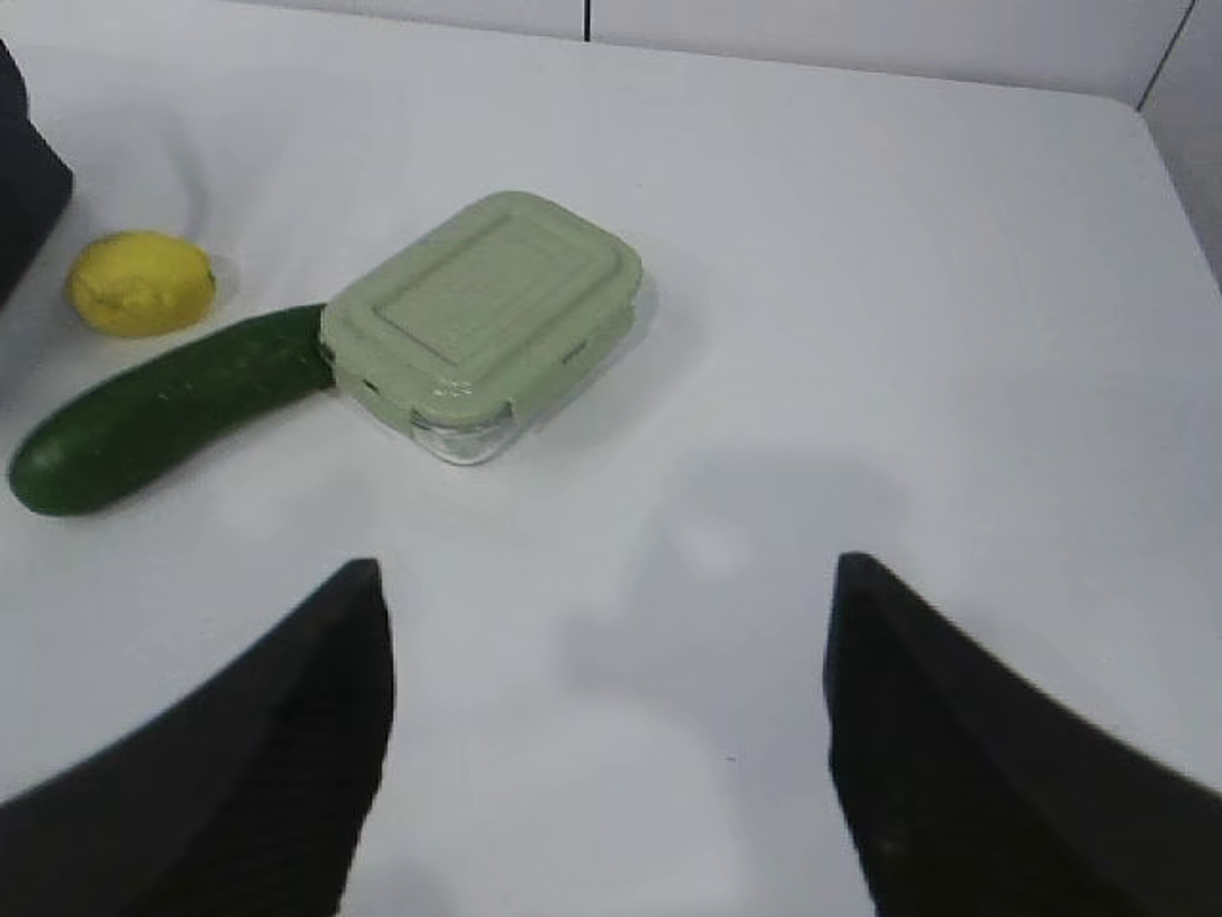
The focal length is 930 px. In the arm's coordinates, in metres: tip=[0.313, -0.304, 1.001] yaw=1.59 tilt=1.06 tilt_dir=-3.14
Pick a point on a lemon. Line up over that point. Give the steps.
Lemon: pixel (140, 281)
Spot straight below the gripper: below the image
Error right in the image ~ -0.209 m
Error up in the image ~ 0.274 m
Image right, in the arm's axes = (cos(yaw), sin(yaw)) = (cos(1.59), sin(1.59)) = (-0.019, 1.000)
Image up, in the arm's axes = (-sin(yaw), cos(yaw)) = (-1.000, -0.019)
Move = error right * image right + error up * image up = -0.209 * (-0.019, 1.000) + 0.274 * (-1.000, -0.019) = (-0.270, -0.214) m
Goal = tip + move = (0.313, -0.304) + (-0.270, -0.214) = (0.043, -0.518) m
Length of the move = sqrt((-0.270)**2 + (-0.214)**2) = 0.345 m
Lined up already (within 0.02 m)? 0.345 >= 0.02, so no
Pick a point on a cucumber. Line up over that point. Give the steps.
Cucumber: pixel (163, 405)
Spot straight below the gripper: below the image
Error right in the image ~ -0.177 m
Error up in the image ~ 0.197 m
Image right, in the arm's axes = (cos(yaw), sin(yaw)) = (cos(1.59), sin(1.59)) = (-0.019, 1.000)
Image up, in the arm's axes = (-sin(yaw), cos(yaw)) = (-1.000, -0.019)
Move = error right * image right + error up * image up = -0.177 * (-0.019, 1.000) + 0.197 * (-1.000, -0.019) = (-0.194, -0.181) m
Goal = tip + move = (0.313, -0.304) + (-0.194, -0.181) = (0.119, -0.485) m
Length of the move = sqrt((-0.194)**2 + (-0.181)**2) = 0.265 m
Lined up already (within 0.02 m)? 0.265 >= 0.02, so no
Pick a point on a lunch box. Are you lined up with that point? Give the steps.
Lunch box: pixel (487, 318)
Spot straight below the gripper: below the image
Error right in the image ~ -0.041 m
Error up in the image ~ 0.231 m
Image right, in the arm's axes = (cos(yaw), sin(yaw)) = (cos(1.59), sin(1.59)) = (-0.019, 1.000)
Image up, in the arm's axes = (-sin(yaw), cos(yaw)) = (-1.000, -0.019)
Move = error right * image right + error up * image up = -0.041 * (-0.019, 1.000) + 0.231 * (-1.000, -0.019) = (-0.230, -0.045) m
Goal = tip + move = (0.313, -0.304) + (-0.230, -0.045) = (0.083, -0.349) m
Length of the move = sqrt((-0.230)**2 + (-0.045)**2) = 0.234 m
Lined up (within 0.02 m)? 0.234 >= 0.02, so no
